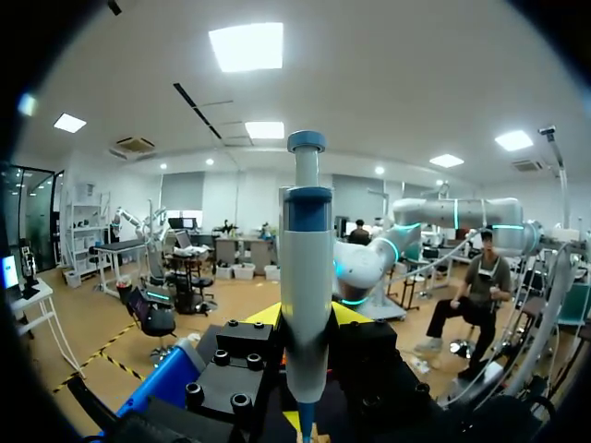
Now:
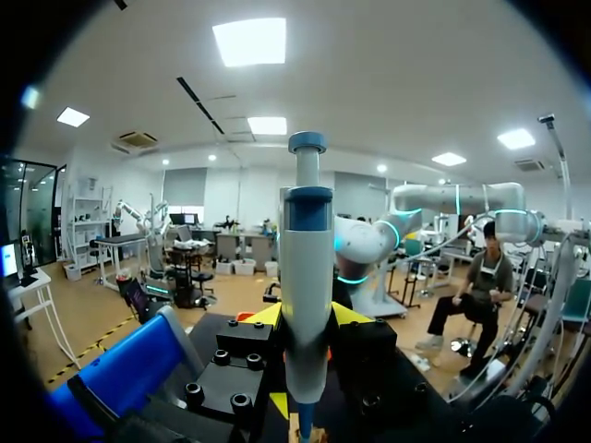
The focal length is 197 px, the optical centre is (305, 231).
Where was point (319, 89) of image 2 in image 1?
[317, 93]
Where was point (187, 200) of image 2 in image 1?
[186, 204]
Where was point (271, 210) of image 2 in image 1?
[269, 214]
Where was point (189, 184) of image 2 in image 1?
[187, 188]
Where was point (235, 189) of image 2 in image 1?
[233, 193]
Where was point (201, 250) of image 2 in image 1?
[201, 257]
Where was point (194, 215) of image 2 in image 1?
[192, 219]
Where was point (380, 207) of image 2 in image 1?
[379, 210]
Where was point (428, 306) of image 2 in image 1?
[427, 309]
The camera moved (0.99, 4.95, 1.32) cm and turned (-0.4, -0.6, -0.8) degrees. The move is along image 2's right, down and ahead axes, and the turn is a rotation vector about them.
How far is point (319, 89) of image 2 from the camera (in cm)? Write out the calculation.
Same point in image 1: (317, 93)
Lens distortion: too large to triangulate
Depth by eye ≈ 180.6 cm
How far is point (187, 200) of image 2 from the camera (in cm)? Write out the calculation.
Same point in image 1: (186, 204)
Lens distortion: too large to triangulate
Depth by eye ≈ 502.5 cm
